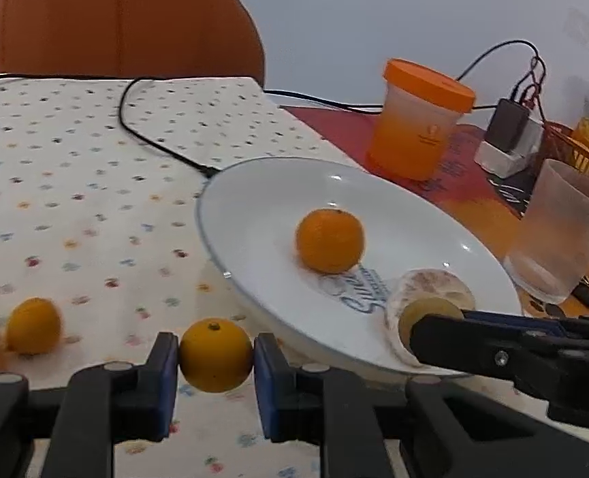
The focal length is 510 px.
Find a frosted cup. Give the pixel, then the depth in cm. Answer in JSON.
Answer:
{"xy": [565, 241], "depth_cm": 36.8}

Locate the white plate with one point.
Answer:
(272, 289)

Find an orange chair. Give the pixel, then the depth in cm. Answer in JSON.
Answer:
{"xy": [122, 9], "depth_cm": 64.2}

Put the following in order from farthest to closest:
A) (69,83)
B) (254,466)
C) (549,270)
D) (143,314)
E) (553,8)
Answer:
1. (553,8)
2. (69,83)
3. (549,270)
4. (143,314)
5. (254,466)

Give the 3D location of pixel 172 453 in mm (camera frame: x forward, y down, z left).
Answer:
(185, 86, 46)

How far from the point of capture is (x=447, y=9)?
3.088ft

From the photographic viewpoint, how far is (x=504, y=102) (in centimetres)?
63.3

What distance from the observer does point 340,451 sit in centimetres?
7.4

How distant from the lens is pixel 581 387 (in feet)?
0.375

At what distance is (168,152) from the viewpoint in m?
0.384

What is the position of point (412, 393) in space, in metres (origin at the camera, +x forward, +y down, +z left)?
(0.094, 0.030, -0.024)

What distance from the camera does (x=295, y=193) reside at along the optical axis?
356 mm

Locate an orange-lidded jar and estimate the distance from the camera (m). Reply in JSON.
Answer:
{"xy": [422, 118], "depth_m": 0.492}

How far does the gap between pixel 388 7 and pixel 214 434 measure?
1.074 meters

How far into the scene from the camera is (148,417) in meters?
0.093

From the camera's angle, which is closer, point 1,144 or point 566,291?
point 1,144

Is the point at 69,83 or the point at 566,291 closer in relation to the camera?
the point at 566,291

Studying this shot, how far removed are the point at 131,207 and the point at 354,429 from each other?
26.7 cm

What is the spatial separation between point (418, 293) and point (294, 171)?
0.126m

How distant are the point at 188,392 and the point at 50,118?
0.290 metres

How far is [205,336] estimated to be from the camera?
0.130 meters
